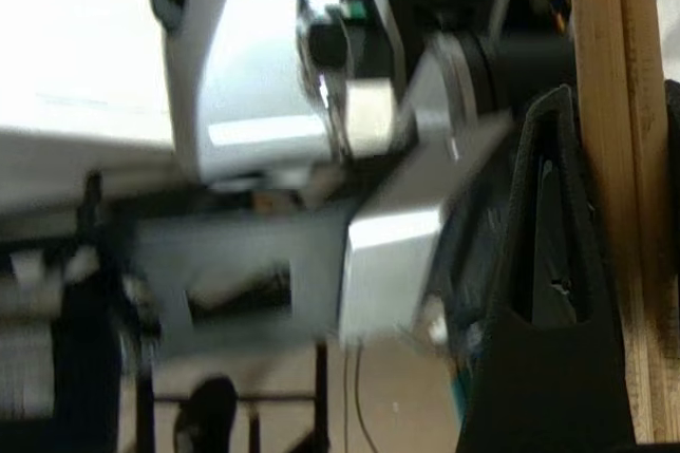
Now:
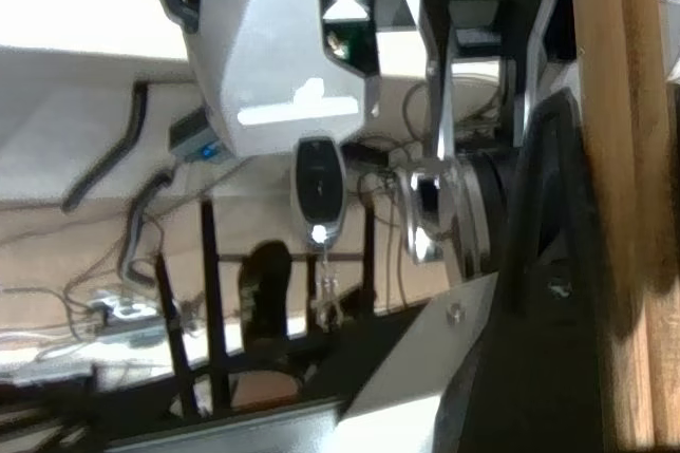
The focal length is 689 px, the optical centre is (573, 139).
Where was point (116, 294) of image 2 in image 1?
out of view
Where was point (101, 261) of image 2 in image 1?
hidden
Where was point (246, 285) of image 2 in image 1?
[183, 429]
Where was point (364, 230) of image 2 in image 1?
[316, 368]
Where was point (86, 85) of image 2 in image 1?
[37, 175]
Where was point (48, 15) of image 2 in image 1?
[14, 88]
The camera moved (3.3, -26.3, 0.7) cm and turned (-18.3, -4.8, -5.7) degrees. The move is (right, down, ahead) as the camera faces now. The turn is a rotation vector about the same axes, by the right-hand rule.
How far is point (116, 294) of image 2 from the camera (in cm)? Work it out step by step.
Same point in image 1: out of view, so can't triangulate
Depth by eye ≈ 153.5 cm
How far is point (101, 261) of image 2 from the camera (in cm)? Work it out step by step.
Same point in image 1: hidden, so can't triangulate
Depth by eye ≈ 142.4 cm
